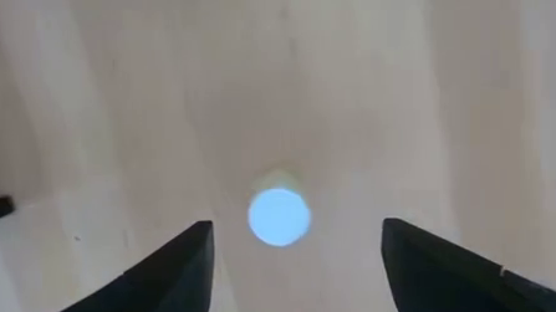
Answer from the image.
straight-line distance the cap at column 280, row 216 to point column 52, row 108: 15.5 cm
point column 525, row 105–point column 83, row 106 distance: 25.1 cm
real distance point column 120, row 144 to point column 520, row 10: 23.4 cm
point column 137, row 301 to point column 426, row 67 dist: 20.7 cm
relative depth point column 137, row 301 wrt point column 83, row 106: -17.0 cm
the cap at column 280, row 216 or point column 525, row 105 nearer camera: the cap at column 280, row 216
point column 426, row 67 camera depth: 22.6 cm
